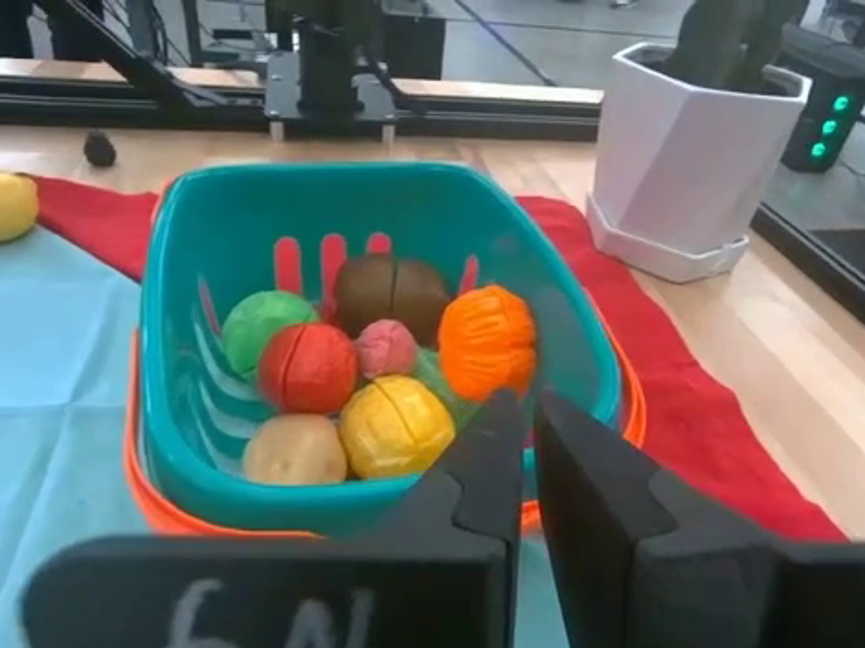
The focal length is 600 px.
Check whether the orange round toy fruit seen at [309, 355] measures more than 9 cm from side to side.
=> no
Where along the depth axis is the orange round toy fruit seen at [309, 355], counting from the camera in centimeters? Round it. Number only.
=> 26
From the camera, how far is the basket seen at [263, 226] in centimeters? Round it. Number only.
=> 33
